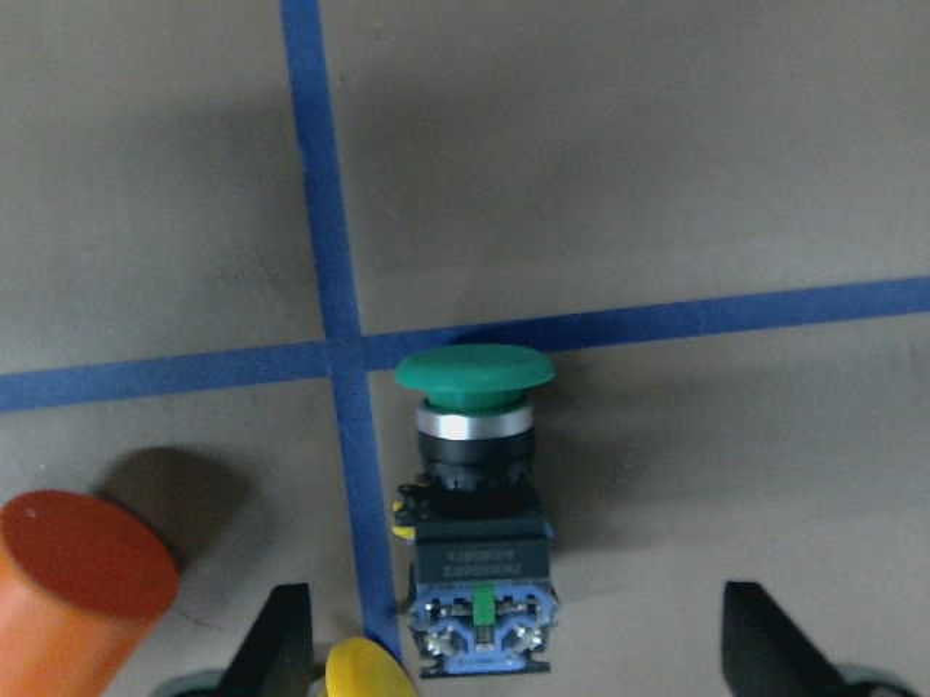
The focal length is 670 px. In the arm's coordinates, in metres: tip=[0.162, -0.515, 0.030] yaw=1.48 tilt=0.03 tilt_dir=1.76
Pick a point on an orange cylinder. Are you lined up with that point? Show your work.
Orange cylinder: at (89, 577)
Where the gripper would land: (520, 592)
Error right in the image: about -0.099 m
Error up in the image: about 0.008 m
Image right, in the arm's axes = (cos(yaw), sin(yaw)) = (cos(1.48), sin(1.48)) = (0.091, 0.996)
Image up, in the arm's axes = (-sin(yaw), cos(yaw)) = (-0.996, 0.091)
Move = error right * image right + error up * image up = -0.099 * (0.091, 0.996) + 0.008 * (-0.996, 0.091) = (-0.017, -0.098) m
Goal = tip + move = (0.162, -0.515) + (-0.017, -0.098) = (0.145, -0.613) m
Length of the move = sqrt((-0.017)^2 + (-0.098)^2) = 0.099 m
Lined up (within 0.02 m)? 0.099 >= 0.02, so no
